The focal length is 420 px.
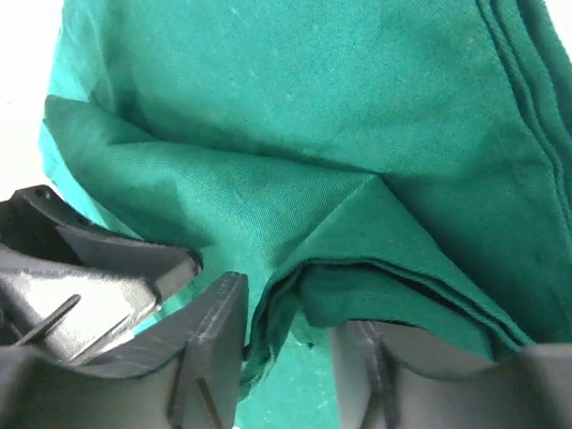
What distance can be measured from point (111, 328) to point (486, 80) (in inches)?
6.42

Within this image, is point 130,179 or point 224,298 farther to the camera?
point 130,179

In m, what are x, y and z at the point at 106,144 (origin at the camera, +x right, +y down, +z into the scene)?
(-0.102, -0.040, 0.240)

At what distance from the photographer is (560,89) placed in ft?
0.291

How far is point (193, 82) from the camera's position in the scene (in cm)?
19.9

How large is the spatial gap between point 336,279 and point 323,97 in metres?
0.061

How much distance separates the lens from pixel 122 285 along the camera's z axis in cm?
17.2

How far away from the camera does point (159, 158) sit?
20.8 cm

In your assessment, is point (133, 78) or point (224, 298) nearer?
point (224, 298)

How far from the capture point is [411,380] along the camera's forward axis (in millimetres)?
55

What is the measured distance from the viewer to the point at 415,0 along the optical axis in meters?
0.102

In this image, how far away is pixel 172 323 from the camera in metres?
0.094

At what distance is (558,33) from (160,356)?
0.328ft

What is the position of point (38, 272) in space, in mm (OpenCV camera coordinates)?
(-106, 25, 179)

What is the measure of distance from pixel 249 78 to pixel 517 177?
0.348ft

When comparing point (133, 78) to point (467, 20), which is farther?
point (133, 78)

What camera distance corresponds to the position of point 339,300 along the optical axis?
11.6 cm

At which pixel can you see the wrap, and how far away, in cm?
(322, 234), 12.7 cm
